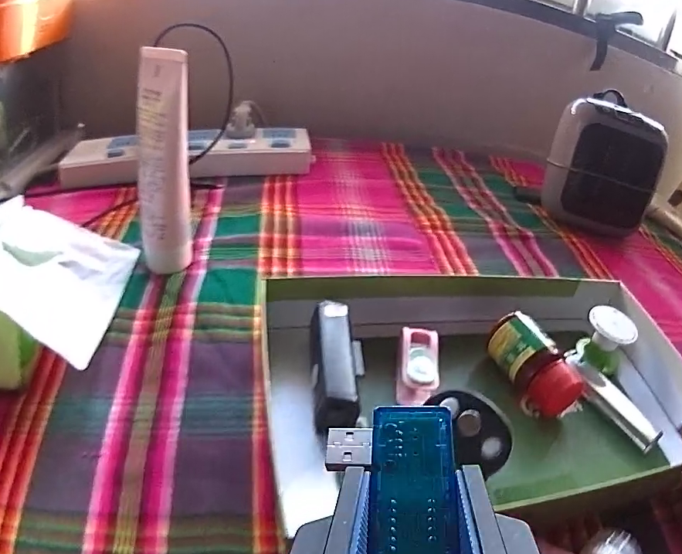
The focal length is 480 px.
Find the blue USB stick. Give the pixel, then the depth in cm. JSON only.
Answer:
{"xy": [414, 503], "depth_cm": 10.6}

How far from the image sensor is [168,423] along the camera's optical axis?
0.21m

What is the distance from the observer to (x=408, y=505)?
10.6 centimetres

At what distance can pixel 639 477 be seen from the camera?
160mm

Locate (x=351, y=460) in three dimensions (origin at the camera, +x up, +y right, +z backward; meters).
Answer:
(-0.047, 0.002, -0.117)

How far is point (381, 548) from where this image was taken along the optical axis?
10.0 cm

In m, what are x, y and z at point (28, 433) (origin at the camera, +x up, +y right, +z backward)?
(-0.069, -0.163, -0.196)

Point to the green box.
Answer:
(625, 474)

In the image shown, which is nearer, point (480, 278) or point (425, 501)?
point (425, 501)

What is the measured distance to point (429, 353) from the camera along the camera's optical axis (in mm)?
234

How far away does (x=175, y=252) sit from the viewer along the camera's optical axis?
302mm

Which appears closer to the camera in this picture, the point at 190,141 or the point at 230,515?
the point at 230,515

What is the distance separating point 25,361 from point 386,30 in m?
0.52

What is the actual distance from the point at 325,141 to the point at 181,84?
12.59 inches

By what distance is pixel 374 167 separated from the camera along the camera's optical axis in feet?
1.62

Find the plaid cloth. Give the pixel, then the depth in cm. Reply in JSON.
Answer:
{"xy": [100, 418], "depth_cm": 20.9}

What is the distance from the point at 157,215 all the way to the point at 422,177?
0.29 meters

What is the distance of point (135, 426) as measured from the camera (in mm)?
208

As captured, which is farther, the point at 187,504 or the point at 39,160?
the point at 39,160

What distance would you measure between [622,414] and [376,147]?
41.5cm
